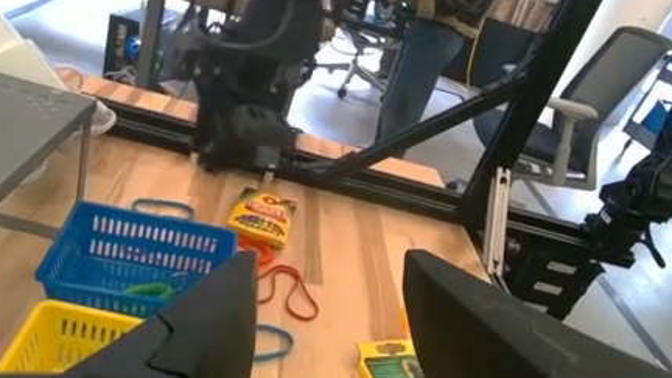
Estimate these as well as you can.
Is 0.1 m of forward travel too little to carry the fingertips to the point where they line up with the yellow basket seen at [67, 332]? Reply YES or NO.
YES
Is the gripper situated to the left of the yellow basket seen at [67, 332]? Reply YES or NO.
NO
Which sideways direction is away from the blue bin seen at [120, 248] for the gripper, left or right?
right
